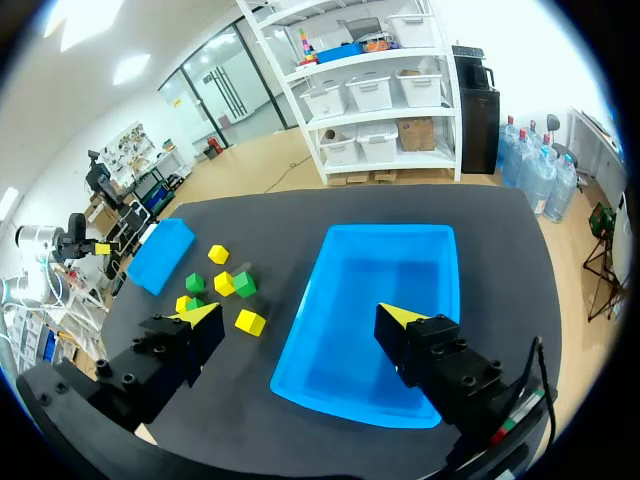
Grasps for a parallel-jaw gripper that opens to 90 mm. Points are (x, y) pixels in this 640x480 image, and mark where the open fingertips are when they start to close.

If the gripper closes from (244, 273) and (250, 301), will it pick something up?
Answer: Yes

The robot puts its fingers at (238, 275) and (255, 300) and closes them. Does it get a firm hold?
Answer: Yes

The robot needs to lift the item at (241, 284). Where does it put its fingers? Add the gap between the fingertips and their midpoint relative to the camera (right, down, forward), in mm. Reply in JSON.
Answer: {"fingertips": [[240, 307], [248, 268]], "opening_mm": 83, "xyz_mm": [-115, 99, 367]}

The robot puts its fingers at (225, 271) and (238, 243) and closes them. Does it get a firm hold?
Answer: No

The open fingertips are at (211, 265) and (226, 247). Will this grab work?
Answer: Yes

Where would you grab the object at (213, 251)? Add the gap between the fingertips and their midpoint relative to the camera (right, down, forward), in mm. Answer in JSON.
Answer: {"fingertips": [[215, 267], [226, 247]], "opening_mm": 55, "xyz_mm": [-197, 54, 453]}

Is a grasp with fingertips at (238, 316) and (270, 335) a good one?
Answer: Yes

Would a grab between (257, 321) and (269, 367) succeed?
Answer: No

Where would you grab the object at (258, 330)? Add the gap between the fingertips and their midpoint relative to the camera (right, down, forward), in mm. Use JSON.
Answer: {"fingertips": [[246, 341], [260, 309]], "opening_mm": 58, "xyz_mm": [-85, 146, 306]}

